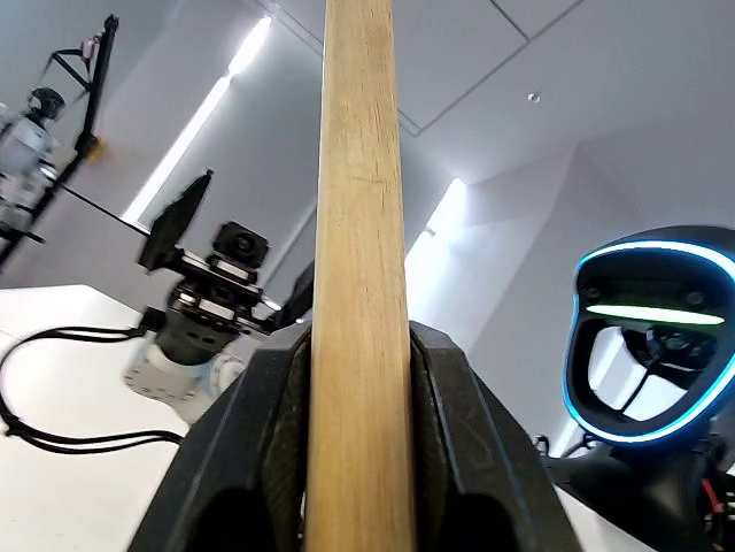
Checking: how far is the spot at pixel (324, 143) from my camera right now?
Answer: Approximately 102 millimetres.
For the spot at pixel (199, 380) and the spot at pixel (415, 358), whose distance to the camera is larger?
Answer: The spot at pixel (199, 380).
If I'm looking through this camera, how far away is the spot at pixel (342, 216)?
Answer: Approximately 92 millimetres.
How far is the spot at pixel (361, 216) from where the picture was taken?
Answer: Approximately 92 millimetres.
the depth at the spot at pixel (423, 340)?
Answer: Approximately 82 millimetres.
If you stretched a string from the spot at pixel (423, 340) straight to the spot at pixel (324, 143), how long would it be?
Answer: Approximately 65 millimetres.
